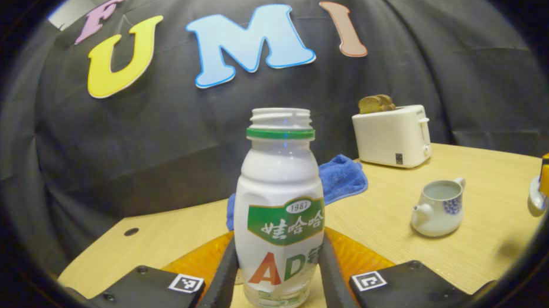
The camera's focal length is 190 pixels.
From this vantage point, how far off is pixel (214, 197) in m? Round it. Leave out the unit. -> 0.53
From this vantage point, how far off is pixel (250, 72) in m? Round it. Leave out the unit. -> 0.46
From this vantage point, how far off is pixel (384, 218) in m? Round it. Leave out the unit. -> 0.26
